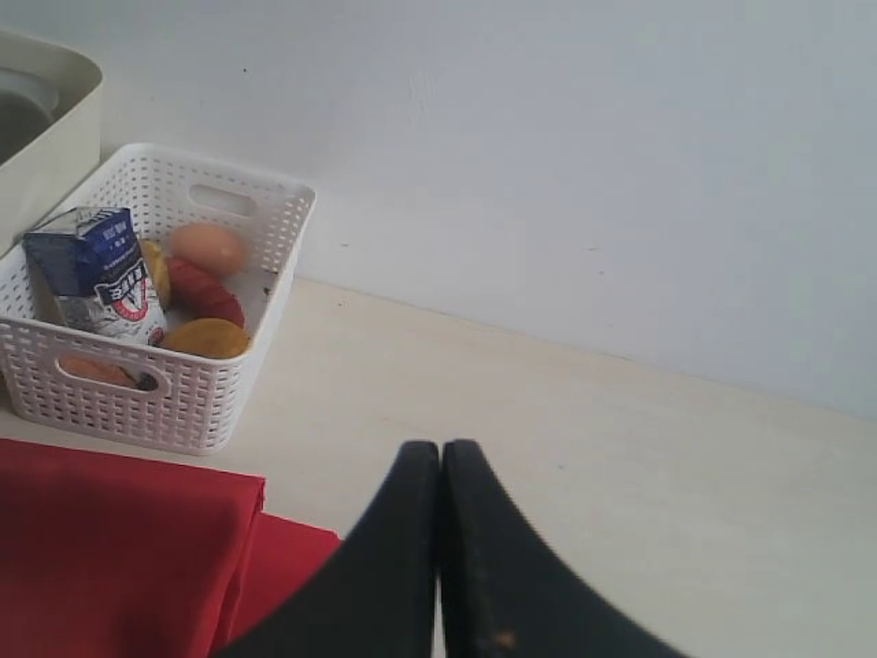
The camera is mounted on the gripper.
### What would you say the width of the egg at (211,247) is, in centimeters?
The egg at (211,247): about 3.8 centimeters.

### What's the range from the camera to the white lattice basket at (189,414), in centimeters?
The camera is 39.1 centimeters from the white lattice basket at (189,414).

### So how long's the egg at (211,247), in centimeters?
Roughly 5.7 centimeters at its longest.

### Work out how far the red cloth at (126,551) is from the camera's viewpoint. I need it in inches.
Its depth is about 13.6 inches.

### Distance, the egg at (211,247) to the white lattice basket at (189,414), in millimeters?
Around 179 millimeters, point to point.

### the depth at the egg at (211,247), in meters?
The depth is 0.530 meters.

